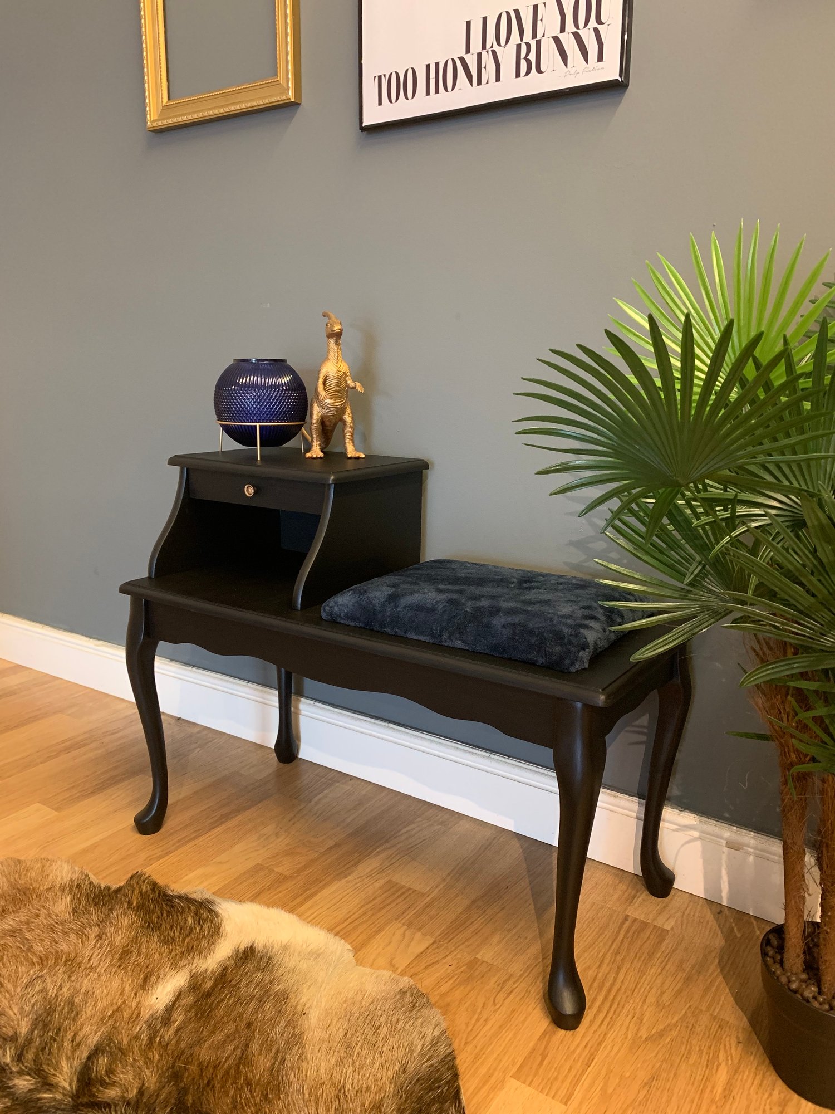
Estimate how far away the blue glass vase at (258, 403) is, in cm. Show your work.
Endpoints: (213, 402), (307, 402)
Physical size ≈ 20.5 cm
Size in the image = 307 - 213 = 94 px
Focal length ≈ 830 px
Depth = focal length × physical size / size in the image = 830 × 20.5 / 94 = 181.0 cm
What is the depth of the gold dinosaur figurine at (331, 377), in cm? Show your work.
Endpoints: (323, 312), (323, 455)
Physical size ≈ 30.5 cm
Size in the image = 455 - 312 = 143 px
Depth = focal length × physical size / size in the image = 830 × 30.5 / 143 = 177.0 cm
